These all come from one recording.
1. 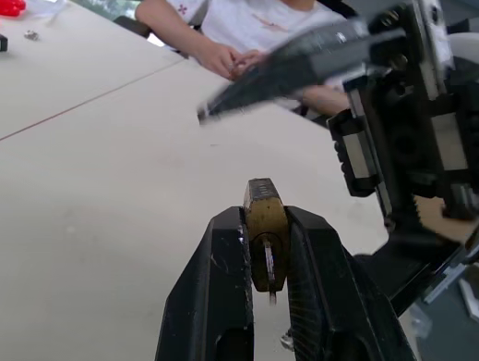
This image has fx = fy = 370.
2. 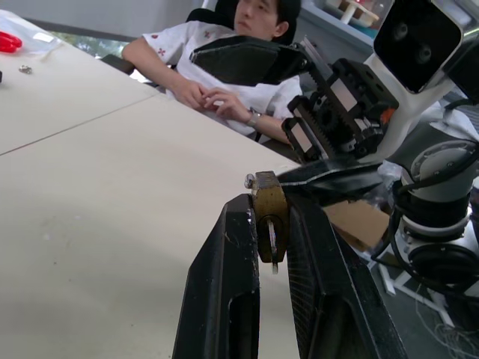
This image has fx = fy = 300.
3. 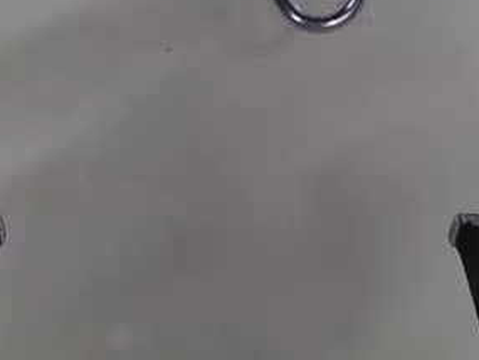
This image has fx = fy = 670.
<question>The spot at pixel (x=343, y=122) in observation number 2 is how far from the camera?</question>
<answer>That's 15.5 cm.</answer>
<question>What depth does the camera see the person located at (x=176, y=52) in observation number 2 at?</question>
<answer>It's roughly 93.0 cm from the lens.</answer>
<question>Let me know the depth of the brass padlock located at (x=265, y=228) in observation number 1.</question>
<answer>I'd say 9.2 cm.</answer>
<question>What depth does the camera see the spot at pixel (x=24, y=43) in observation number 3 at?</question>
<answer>It's roughly 15.5 cm from the lens.</answer>
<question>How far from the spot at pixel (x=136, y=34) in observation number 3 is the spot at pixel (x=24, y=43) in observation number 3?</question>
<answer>It's about 2.7 cm.</answer>
